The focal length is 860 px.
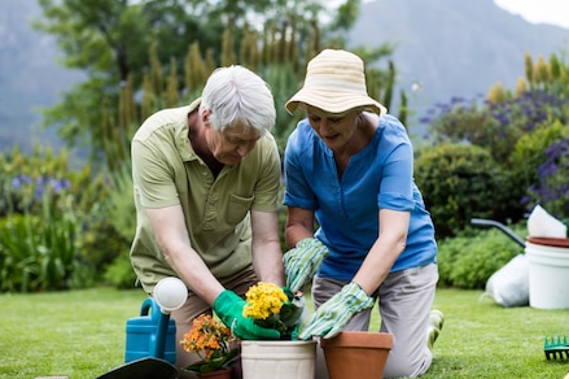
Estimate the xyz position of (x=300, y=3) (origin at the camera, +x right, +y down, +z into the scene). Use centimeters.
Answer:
(44, -521, 2401)

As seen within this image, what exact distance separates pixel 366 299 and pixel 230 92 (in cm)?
88

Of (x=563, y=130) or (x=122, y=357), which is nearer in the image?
(x=122, y=357)

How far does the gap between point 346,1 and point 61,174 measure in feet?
42.3

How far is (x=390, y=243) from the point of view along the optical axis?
321 centimetres

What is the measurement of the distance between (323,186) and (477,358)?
107 centimetres

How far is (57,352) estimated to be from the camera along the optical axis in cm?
460

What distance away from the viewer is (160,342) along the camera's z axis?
10.7 ft

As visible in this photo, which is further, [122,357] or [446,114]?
[446,114]

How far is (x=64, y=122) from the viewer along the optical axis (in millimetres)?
24132

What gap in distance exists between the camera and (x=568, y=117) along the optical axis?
9.36 m

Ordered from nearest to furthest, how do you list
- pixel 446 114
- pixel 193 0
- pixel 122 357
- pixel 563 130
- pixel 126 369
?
pixel 126 369 < pixel 122 357 < pixel 563 130 < pixel 446 114 < pixel 193 0

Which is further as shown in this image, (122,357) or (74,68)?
(74,68)

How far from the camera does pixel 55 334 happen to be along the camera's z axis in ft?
17.9

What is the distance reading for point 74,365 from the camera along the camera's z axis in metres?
4.14

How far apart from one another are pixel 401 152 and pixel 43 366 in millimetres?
1978

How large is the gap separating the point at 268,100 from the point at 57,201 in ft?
31.6

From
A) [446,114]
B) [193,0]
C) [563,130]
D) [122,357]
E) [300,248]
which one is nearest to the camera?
[300,248]

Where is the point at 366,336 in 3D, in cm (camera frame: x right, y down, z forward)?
(29, 52, 306)

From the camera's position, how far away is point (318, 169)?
3.53 meters

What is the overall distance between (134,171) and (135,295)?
509 cm

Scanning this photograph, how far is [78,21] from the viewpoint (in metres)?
22.5

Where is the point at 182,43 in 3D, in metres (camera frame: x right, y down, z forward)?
(-2.62, -3.73, 22.08)
